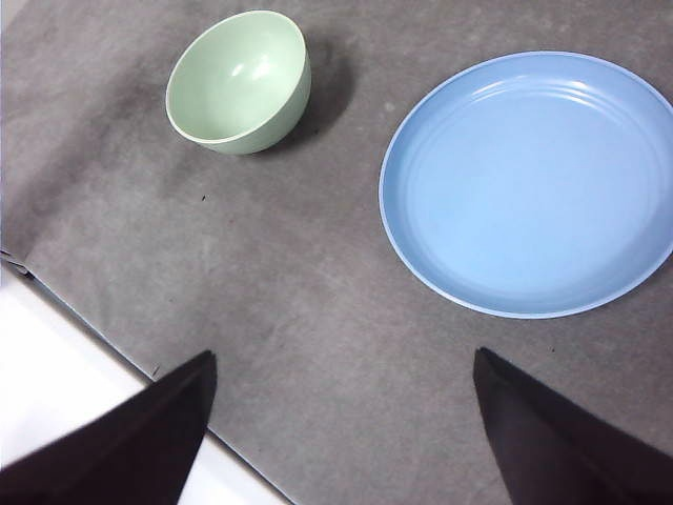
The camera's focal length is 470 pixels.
Q: Given the bowl at column 239, row 81 and the plate at column 530, row 185, return the one closer to the camera.
A: The plate.
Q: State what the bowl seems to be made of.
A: It seems to be made of smooth, slightly shiny plastic.
Q: How much distance separates the camera from the point at column 294, row 275? Give it in mm. Roughly is fine. Say it as you would aloud.
A: Three hundred eighty-four millimetres.
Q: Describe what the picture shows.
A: A pale green bowl and a round blue plate sit on a mottled grey surface, with two dark, blurry gripper fingers at the bottom of the view.
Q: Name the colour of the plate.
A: Light blue
